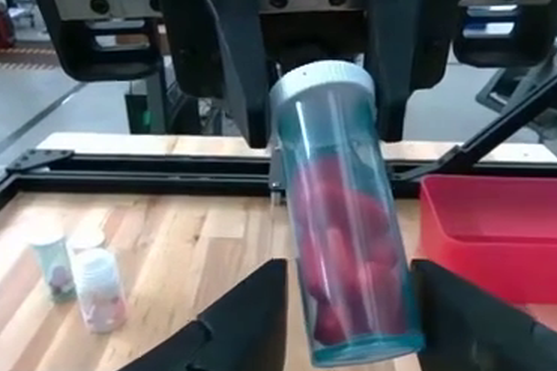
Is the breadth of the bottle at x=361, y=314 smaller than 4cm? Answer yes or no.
Yes.
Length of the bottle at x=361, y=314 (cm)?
6.6cm.
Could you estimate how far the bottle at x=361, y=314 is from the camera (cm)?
8.9cm.
